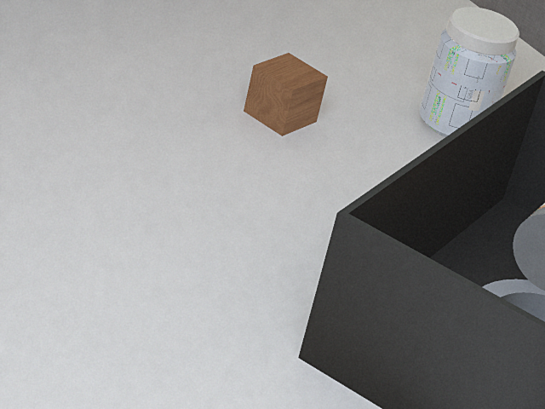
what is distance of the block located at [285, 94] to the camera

4.0 ft

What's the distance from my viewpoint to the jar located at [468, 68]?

4.1 ft

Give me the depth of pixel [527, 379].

3.0 ft

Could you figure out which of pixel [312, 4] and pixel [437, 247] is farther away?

pixel [312, 4]

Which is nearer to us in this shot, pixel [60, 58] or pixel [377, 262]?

pixel [377, 262]

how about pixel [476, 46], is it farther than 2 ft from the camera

yes

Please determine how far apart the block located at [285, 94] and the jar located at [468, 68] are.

0.5 ft

